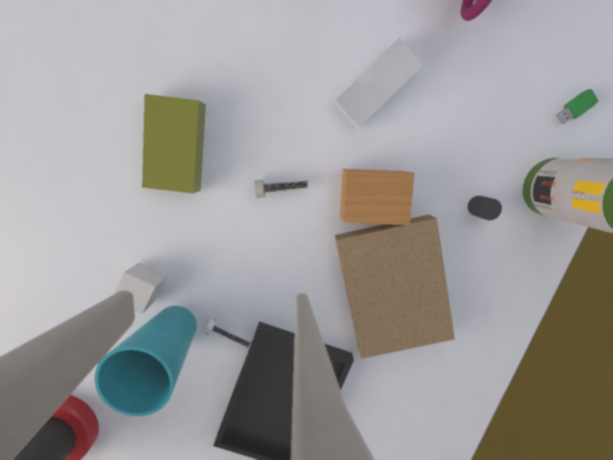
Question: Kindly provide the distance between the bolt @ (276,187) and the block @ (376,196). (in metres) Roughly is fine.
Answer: 0.10 m

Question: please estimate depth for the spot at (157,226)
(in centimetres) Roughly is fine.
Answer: 40 cm

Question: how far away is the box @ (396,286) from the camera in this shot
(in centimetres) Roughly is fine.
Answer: 39 cm

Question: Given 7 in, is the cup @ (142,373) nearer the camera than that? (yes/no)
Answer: no

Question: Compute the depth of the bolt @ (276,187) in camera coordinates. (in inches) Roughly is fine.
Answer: 15 in

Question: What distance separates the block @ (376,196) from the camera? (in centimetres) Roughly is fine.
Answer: 36 cm

